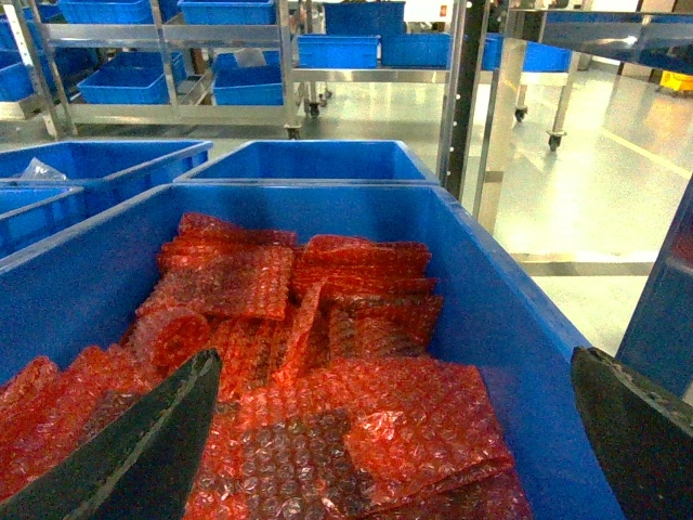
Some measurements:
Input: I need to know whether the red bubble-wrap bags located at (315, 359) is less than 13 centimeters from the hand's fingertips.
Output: No
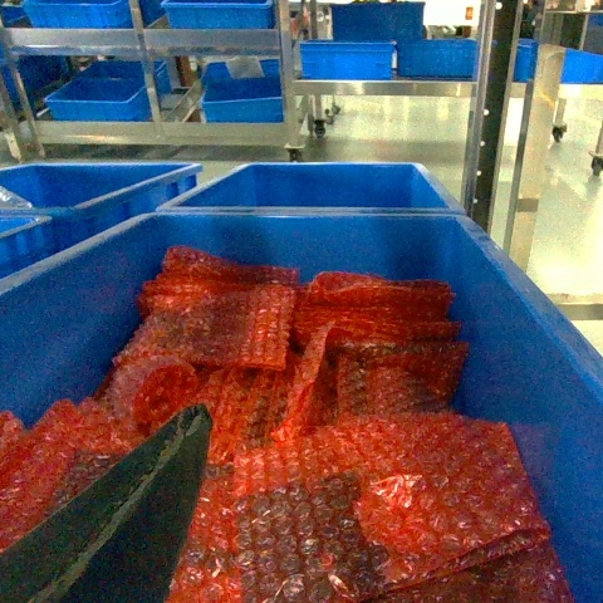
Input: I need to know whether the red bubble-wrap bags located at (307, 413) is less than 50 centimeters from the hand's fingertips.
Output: Yes
